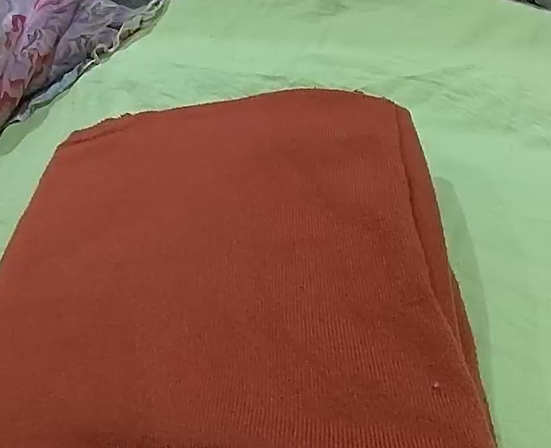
Tell me which of pixel x=13, y=129 and pixel x=150, y=380 sits nearer to the lens.
pixel x=150, y=380

What's the depth of pixel x=506, y=335 in this frame, in centimetres?
18.2

What's the z-distance of pixel x=45, y=113 from the camera, in centimetres?
42.0

